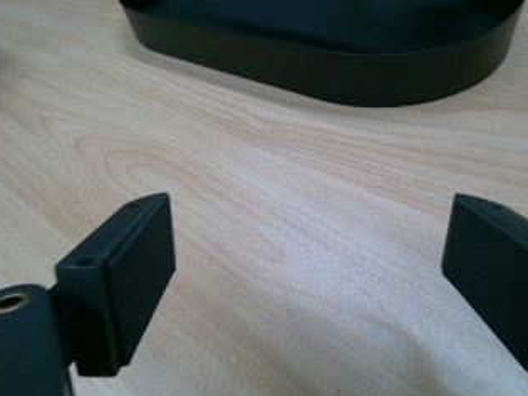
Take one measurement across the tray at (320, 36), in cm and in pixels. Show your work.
Real span ≈ 21.5 cm
Edge pixels: (166, 53), (505, 53)
Apparent span = 505 − 166 = 339 px
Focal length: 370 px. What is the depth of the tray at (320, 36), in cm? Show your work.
Depth = focal length × real span / apparent span = 370 × 21.5 / 339 = 23.5 cm
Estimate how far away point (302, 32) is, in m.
0.256
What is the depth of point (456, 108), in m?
0.185
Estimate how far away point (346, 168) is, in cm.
16.9
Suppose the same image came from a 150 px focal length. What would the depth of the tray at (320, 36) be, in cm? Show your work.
Depth = focal length × real span / apparent span = 150 × 21.5 / 339 = 9.5 cm
